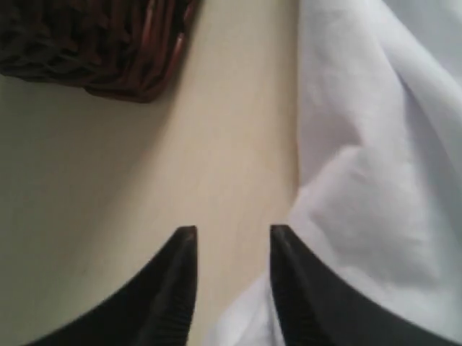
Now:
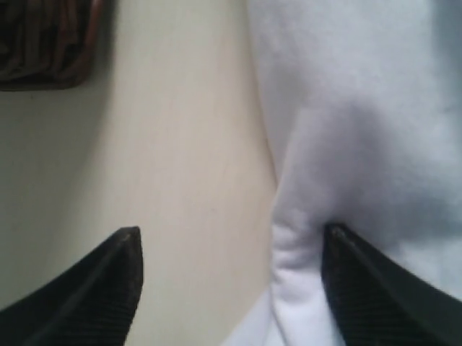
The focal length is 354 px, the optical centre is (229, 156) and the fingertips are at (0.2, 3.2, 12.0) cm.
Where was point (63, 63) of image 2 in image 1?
[148, 86]
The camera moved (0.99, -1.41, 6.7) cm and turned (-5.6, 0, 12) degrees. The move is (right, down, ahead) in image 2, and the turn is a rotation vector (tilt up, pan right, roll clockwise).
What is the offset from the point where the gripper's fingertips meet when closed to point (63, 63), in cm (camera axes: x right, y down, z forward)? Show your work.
In image 1: (148, 86)
Lens distortion: small
Without the rotation = (148, 86) rotated by (5.6, 0, -12) degrees = (129, 68)
Disparity in x = 129 - 63 = 66 px
Pixels from centre = 129 - 229 = -100 px
Depth = (focal length × move right - pixels from centre × move ahead) / disparity = (354 × 0.99 - (-100) × 6.7) / 66 = (350.46 - (-670)) / 66 = 1020.46 / 66 = 15.5 cm
Right of the camera = (x - centre x) × depth / focal length = (63 - 229) × 15.5 / 354 = -7.3 cm
Down from the camera = (y - centre y) × depth / focal length = (63 - 156) × 15.5 / 354 = -4.1 cm
Offset = (right, down, depth) - fingertips = (-7.3, -4.1, 15.5) - (0.2, 3.2, 12.0) = (-7.5, -7.3, 3.5) cm
If I closed now, would that point be between the fingertips? no
